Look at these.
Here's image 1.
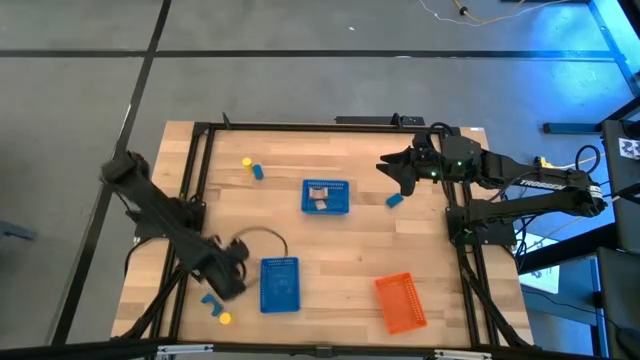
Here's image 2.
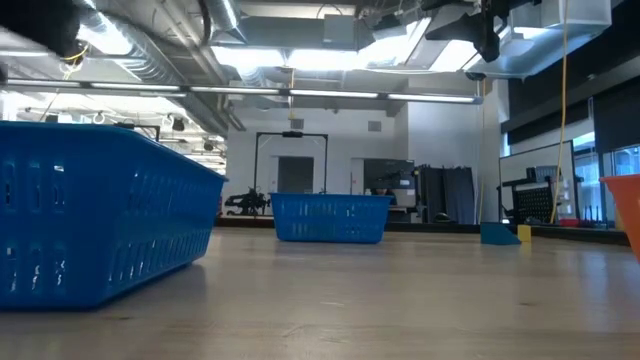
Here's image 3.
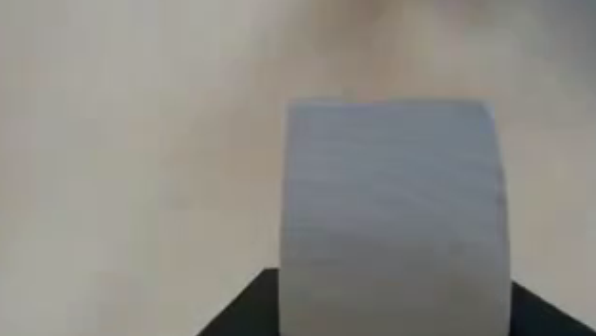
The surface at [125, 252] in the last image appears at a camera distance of 20.0 centimeters.
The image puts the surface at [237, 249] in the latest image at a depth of 20.1 centimeters.
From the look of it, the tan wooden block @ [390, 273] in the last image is 7.7 centimeters from the camera.
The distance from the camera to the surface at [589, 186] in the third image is 19.9 centimeters.
